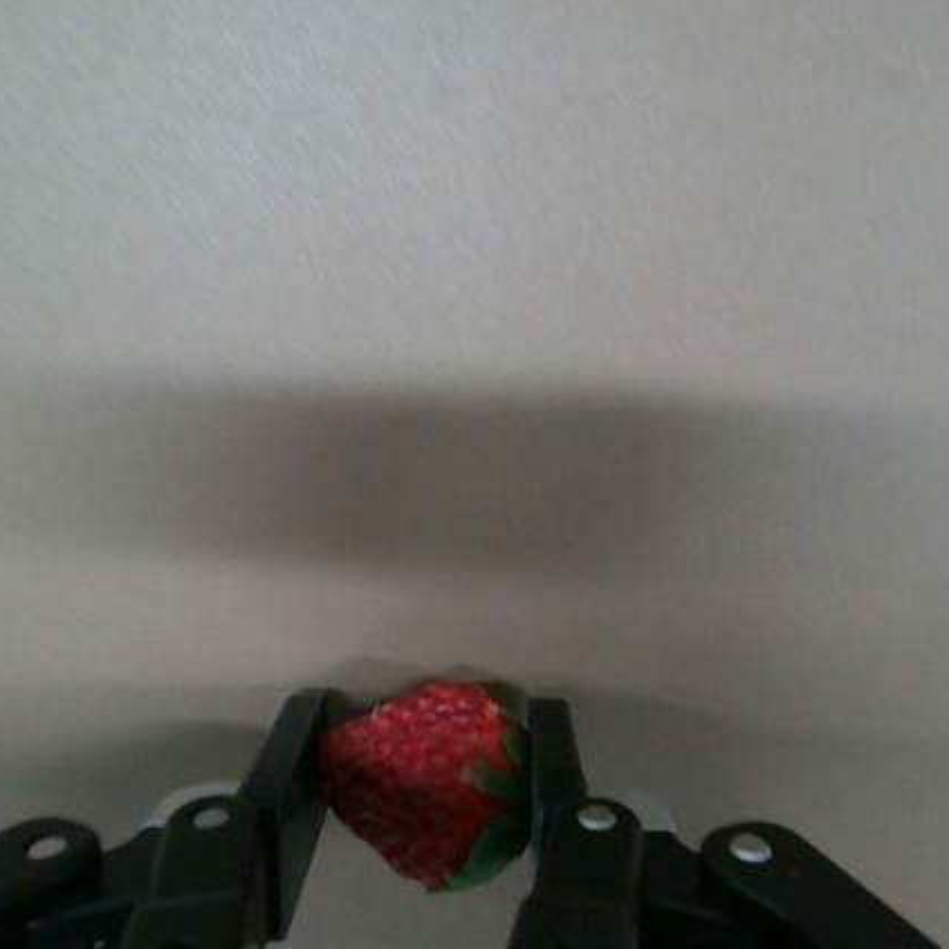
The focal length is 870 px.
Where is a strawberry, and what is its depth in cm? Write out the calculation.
Location: (422, 775)
Edge pixels: (393, 701), (483, 879)
Apparent span = √((483 - 393)² + (879 - 701)²) = 199 px
Real span ≈ 3.1 cm
Depth = focal length · real span / apparent span = 870 · 3.1 / 199 = 13.6 cm
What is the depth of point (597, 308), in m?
0.148
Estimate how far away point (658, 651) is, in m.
0.158
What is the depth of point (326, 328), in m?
0.146
